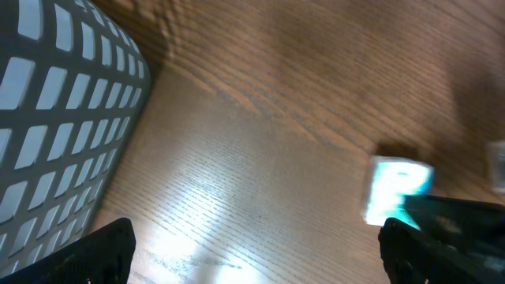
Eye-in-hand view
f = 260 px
> In the approach direction, what's the distance between the fingertips and the grey basket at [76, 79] (meters)?
0.08
> Need the left-right offset of the grey basket wrt the fingertips. In meters, please. Count right as positive.
-0.11
